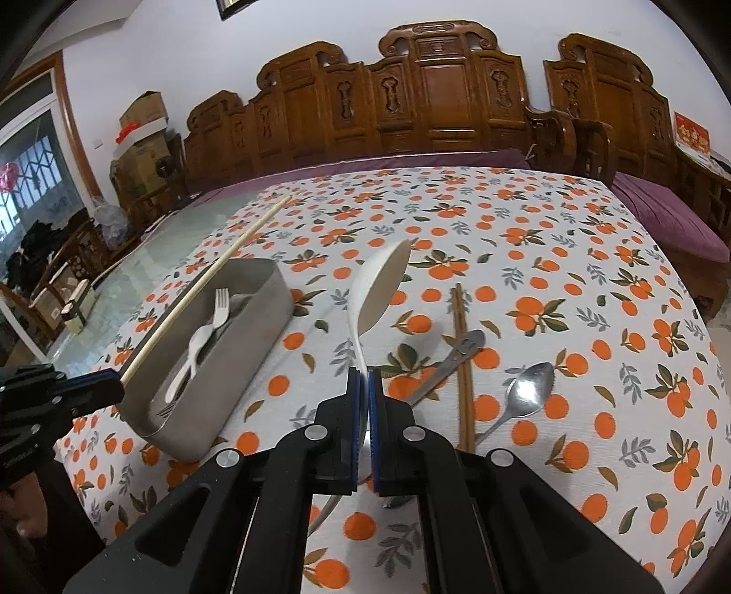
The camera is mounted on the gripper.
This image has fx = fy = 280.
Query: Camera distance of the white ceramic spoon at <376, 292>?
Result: 0.143 meters
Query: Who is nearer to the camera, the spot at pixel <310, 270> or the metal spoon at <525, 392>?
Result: the metal spoon at <525, 392>
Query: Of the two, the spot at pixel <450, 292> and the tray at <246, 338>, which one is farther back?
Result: the spot at pixel <450, 292>
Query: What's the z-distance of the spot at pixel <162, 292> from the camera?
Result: 0.412 meters
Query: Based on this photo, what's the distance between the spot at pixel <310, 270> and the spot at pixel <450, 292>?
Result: 0.172 meters
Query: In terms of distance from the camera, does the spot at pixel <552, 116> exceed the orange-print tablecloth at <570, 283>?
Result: yes
